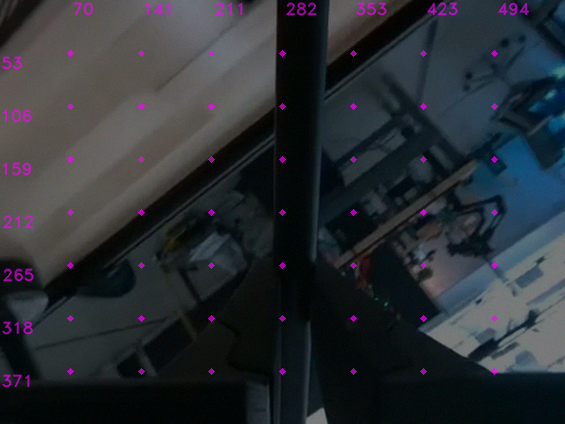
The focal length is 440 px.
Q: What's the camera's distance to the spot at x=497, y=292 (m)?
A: Approx. 3.90 m.
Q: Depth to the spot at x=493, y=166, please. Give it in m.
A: Approx. 3.72 m.
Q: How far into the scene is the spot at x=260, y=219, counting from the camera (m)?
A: Approx. 3.45 m.
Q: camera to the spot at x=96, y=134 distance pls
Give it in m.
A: Approx. 0.27 m.
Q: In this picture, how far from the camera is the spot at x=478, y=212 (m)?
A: Approx. 3.56 m.
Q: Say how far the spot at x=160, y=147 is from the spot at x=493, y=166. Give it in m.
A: Approx. 3.86 m.
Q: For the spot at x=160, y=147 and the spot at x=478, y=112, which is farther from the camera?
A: The spot at x=478, y=112.
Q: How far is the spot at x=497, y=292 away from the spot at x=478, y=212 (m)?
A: Approx. 0.82 m.
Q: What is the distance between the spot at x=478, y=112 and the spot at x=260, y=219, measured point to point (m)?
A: Approx. 1.91 m.
